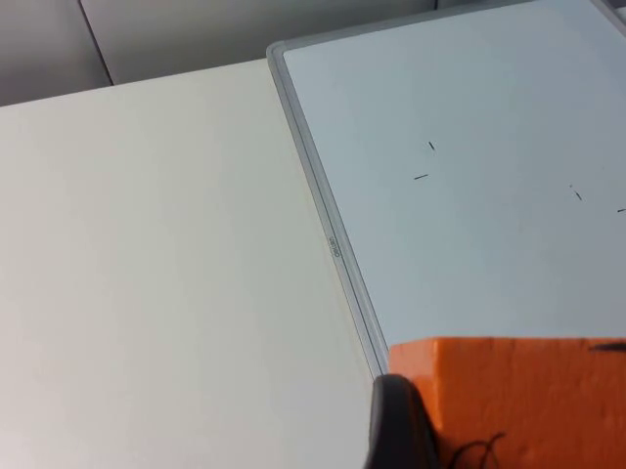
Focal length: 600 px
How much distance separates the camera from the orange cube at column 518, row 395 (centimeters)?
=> It's 10.3cm away.
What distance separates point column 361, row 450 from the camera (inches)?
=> It's about 16.3in away.
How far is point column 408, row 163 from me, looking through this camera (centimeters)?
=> Maybe 56.5cm.
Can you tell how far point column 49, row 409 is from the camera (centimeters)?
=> Depth: 44.3cm.
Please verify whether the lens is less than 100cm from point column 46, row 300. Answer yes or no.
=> yes
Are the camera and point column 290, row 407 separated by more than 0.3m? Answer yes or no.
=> yes
